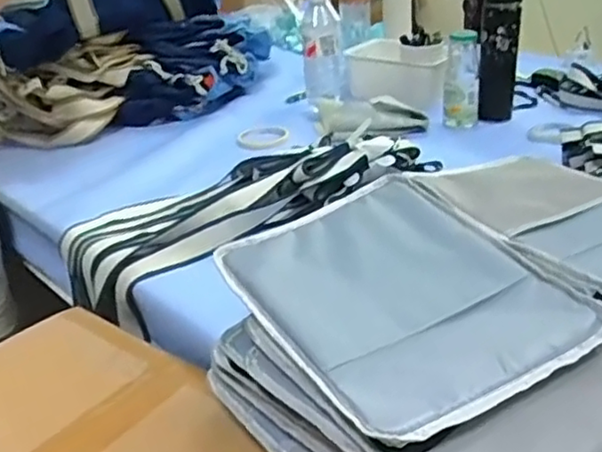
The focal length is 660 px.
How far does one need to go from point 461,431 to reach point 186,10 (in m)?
1.242

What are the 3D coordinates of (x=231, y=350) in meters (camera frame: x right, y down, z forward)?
(-0.060, 0.108, 0.579)

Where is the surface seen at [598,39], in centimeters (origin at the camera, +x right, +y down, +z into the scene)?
(102.2, -64.0, 221.2)

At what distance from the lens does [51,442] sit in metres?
0.635

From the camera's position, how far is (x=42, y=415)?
663 mm

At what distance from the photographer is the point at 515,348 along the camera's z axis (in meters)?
0.468

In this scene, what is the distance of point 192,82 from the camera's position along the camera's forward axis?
131.4 centimetres

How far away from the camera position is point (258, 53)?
1.531 metres

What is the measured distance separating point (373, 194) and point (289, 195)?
10.50 inches

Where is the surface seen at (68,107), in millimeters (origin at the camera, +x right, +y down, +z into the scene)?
(-420, -215, 1252)

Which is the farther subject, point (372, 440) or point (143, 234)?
point (143, 234)

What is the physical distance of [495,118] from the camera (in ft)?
4.152

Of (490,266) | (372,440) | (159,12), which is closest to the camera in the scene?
(372,440)

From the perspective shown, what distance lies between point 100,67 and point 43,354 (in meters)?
0.723

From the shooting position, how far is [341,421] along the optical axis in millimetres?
451

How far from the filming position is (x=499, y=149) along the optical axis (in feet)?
3.916

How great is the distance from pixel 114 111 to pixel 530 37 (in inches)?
76.13

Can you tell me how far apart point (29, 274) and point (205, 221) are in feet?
1.391

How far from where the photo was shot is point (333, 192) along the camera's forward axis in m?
0.929

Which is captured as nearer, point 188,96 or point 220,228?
point 220,228

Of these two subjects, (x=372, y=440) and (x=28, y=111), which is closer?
(x=372, y=440)

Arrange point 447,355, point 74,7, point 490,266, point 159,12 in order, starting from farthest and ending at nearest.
point 159,12 → point 74,7 → point 490,266 → point 447,355

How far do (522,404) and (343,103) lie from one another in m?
0.984
